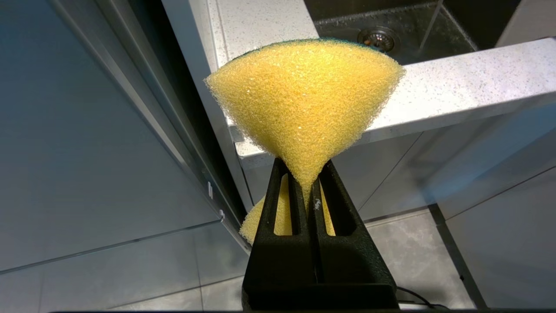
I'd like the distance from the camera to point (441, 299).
Approximately 89.1 cm.
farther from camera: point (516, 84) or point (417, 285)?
Point (417, 285).
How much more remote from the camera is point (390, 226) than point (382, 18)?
Approximately 15.2 cm.
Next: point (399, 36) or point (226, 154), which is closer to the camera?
Point (226, 154).
